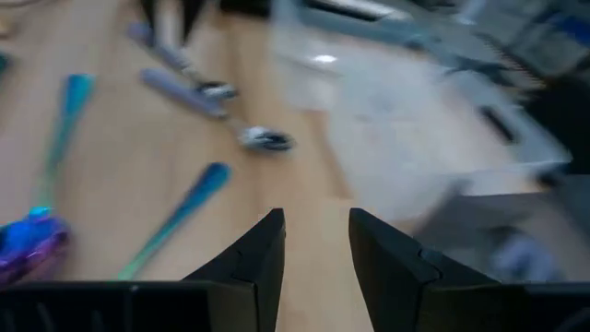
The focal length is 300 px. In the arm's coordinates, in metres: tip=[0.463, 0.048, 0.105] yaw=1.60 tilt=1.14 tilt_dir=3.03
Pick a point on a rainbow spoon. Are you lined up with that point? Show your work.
Rainbow spoon: pixel (33, 236)
Spot straight below the gripper: (257, 314)
Gap right in the picture ≈ -0.134 m
Gap up in the picture ≈ 0.024 m
Picture right, in the arm's axes = (cos(yaw), sin(yaw)) = (cos(1.60), sin(1.60)) = (-0.029, 1.000)
Picture up, in the arm's axes = (-sin(yaw), cos(yaw)) = (-1.000, -0.029)
Move = gap right × picture right + gap up × picture up = -0.134 × (-0.029, 1.000) + 0.024 × (-1.000, -0.029) = (-0.020, -0.135) m
Target = tip + move = (0.463, 0.048) + (-0.020, -0.135) = (0.443, -0.087) m
Distance to move = √((-0.020)² + (-0.135)²) = 0.136 m
Lined up (within 0.02 m)? 0.136 ≥ 0.02, so no
